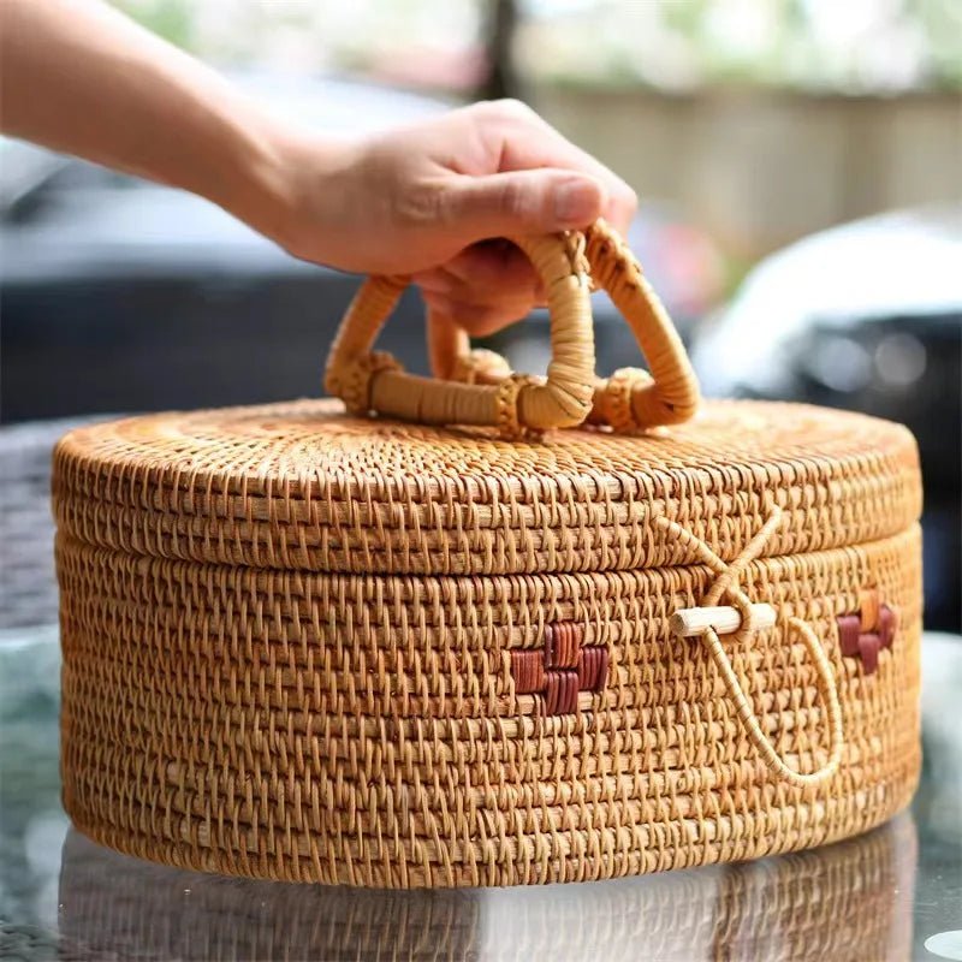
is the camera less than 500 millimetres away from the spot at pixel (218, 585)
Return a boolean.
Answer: False
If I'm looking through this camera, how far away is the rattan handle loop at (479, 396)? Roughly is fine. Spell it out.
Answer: Eight hundred fifty millimetres.
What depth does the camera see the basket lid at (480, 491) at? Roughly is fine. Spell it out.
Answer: Seven hundred fifty-six millimetres.
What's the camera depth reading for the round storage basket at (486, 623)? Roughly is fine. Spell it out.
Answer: Seven hundred sixty-two millimetres.
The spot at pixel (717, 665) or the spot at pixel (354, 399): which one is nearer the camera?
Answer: The spot at pixel (717, 665).
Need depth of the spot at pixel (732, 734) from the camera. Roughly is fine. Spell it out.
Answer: Seven hundred ninety-three millimetres.
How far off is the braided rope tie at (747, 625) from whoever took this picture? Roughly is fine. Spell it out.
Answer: Seven hundred eighty-four millimetres.
